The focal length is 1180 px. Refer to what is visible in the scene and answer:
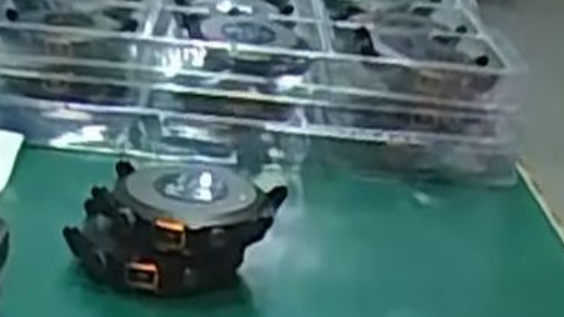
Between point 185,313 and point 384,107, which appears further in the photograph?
point 384,107

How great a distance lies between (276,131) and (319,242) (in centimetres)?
4.7

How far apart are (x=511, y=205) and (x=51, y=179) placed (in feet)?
0.579

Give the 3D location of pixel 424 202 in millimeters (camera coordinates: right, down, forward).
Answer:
(55, 17, 471)

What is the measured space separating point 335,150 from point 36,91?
0.120 meters

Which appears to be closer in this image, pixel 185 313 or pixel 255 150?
pixel 185 313

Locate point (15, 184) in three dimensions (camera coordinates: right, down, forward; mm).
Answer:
(-101, 10, 442)

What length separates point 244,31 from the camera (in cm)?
49.3

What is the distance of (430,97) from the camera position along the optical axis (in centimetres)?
46.7

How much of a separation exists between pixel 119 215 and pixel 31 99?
0.130m

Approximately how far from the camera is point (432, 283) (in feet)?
1.327

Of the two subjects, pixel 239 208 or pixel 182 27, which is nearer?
pixel 239 208

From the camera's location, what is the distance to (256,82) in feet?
1.522

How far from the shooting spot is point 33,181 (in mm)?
447

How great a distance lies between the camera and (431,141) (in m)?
0.472

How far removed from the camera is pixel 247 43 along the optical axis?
47.5 cm

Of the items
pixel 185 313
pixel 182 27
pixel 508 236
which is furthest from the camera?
pixel 182 27

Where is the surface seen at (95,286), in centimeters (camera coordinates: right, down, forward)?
(-5.6, 3.8, 35.0)

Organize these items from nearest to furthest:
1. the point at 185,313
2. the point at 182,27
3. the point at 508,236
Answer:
1. the point at 185,313
2. the point at 508,236
3. the point at 182,27

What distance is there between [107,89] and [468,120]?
141 mm

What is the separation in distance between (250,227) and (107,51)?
0.470 feet

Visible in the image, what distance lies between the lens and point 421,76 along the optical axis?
46.5cm

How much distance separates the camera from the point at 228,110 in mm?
465
